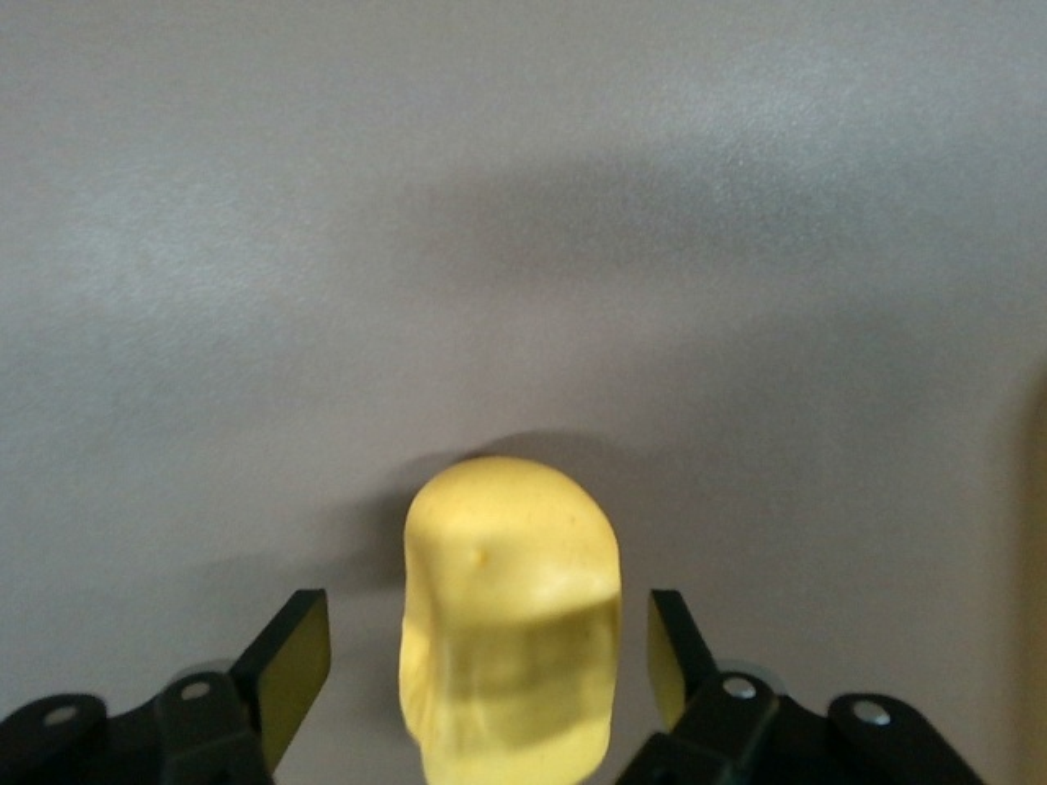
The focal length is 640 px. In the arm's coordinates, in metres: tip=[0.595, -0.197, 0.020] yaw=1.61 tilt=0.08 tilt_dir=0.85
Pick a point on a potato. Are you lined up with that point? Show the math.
Potato: at (509, 612)
Spot straight below the gripper: (488, 639)
Error right in the image ≈ 0.006 m
Error up in the image ≈ 0.020 m
Image right, in the arm's axes = (cos(yaw), sin(yaw)) = (cos(1.61), sin(1.61)) = (-0.039, 0.999)
Image up, in the arm's axes = (-sin(yaw), cos(yaw)) = (-0.999, -0.039)
Move = error right × image right + error up × image up = 0.006 × (-0.039, 0.999) + 0.020 × (-0.999, -0.039) = (-0.020, 0.005) m
New position = tip + move = (0.595, -0.197) + (-0.020, 0.005) = (0.575, -0.192) m
Distance to move = √((-0.020)² + 0.005²) = 0.021 m
Lined up (within 0.02 m)? 0.021 ≥ 0.02, so no
